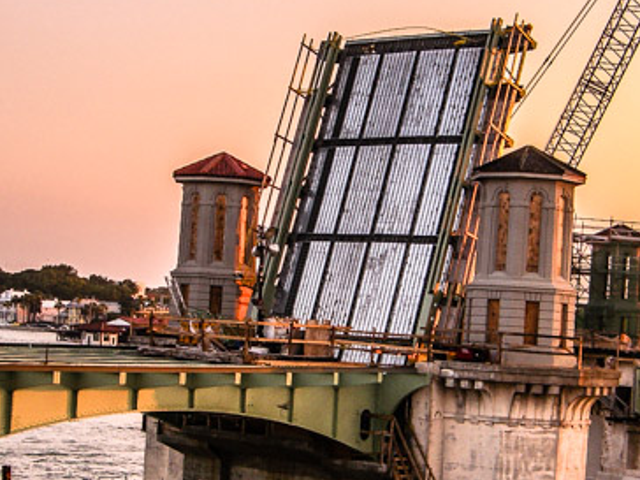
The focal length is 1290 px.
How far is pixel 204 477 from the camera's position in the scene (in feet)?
143

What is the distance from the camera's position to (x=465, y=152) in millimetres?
45852

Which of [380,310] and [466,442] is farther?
[380,310]

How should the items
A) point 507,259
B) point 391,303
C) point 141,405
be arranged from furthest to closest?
1. point 391,303
2. point 507,259
3. point 141,405

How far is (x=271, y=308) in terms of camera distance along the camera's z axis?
49.1 metres

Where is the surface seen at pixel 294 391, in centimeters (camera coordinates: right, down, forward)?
(-72, 431, 3678)

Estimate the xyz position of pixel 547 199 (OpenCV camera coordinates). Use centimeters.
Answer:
(682, -121, 3847)

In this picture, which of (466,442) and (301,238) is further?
(301,238)

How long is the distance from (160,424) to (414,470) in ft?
32.5

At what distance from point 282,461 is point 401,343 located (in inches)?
236

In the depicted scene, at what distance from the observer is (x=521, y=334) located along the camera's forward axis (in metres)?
37.9

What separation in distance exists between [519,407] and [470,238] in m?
9.17

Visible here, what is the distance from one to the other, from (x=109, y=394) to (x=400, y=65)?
2284 centimetres

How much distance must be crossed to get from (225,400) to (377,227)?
47.9 ft

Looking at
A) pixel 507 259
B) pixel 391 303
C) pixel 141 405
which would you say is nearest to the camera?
pixel 141 405

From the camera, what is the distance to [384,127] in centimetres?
4932

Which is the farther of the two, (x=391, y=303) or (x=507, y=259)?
(x=391, y=303)

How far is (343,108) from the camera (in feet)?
167

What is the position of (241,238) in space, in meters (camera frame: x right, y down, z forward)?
(-2.94, -0.06, 48.96)

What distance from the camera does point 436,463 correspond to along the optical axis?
125 ft

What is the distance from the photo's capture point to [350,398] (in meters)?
38.4

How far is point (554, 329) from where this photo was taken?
38.4 meters

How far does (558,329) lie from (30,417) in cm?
1627
